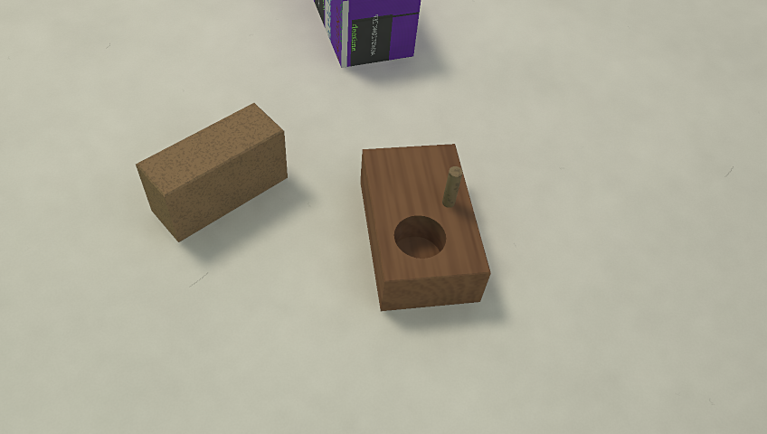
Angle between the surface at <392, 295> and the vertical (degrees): 0 degrees
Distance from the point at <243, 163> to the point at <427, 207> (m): 0.089 m
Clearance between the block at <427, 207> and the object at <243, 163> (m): 0.038 m
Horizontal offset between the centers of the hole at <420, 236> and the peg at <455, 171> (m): 0.025 m
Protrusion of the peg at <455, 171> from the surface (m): 0.022 m
